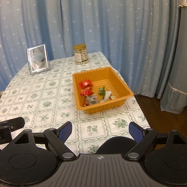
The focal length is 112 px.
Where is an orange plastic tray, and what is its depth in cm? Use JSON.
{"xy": [128, 91], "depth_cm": 42.9}
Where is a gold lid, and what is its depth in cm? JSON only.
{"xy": [79, 46], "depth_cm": 73.8}
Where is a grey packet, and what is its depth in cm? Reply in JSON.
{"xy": [92, 99], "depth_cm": 46.9}
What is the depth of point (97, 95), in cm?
52.0
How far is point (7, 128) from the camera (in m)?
0.10
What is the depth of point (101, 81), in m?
0.61
